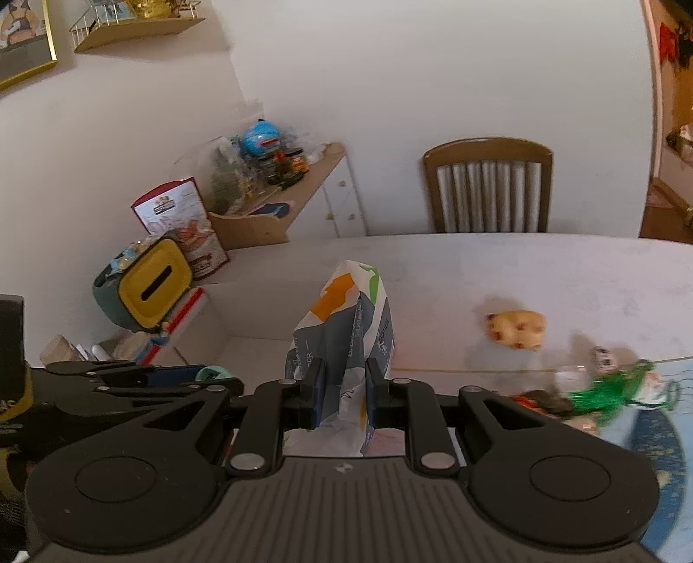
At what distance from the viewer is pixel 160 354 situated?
14.78 inches

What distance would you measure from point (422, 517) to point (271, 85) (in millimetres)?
1328

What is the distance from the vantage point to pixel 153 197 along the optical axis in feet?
1.935

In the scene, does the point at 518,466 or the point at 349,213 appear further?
the point at 349,213

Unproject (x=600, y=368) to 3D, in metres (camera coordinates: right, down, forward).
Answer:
(0.279, 0.086, 0.262)

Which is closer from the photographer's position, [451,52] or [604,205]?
[451,52]

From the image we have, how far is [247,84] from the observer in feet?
3.466

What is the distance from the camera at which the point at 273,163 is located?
38.74 inches

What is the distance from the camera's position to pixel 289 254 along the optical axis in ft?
2.231

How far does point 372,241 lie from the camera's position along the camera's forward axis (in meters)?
0.633

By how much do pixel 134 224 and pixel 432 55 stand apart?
1.048 meters

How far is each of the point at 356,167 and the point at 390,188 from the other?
15.6 cm

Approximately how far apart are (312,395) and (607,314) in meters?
0.455

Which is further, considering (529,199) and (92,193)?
(529,199)

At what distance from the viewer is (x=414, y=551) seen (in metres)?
0.035

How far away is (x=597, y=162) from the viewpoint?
0.879m

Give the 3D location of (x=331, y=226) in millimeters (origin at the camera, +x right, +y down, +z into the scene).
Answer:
(-37, -197, 1004)
